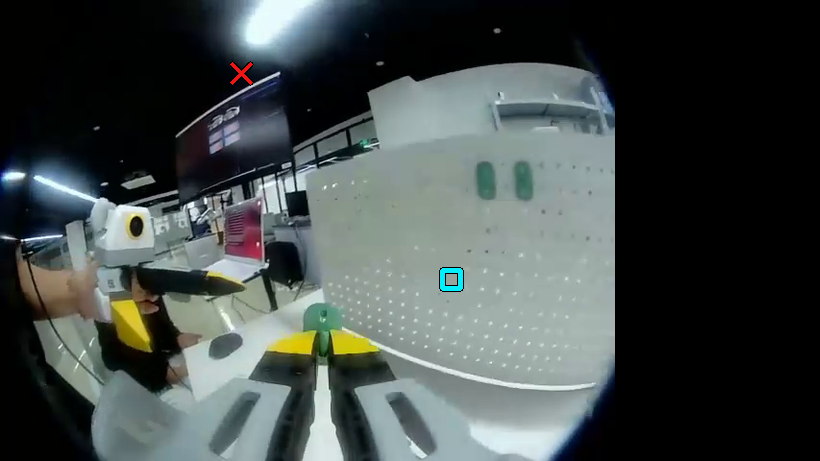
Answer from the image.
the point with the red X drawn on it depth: 182.5 centimetres
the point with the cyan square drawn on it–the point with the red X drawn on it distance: 291.3 centimetres
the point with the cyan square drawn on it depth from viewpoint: 23.4 centimetres
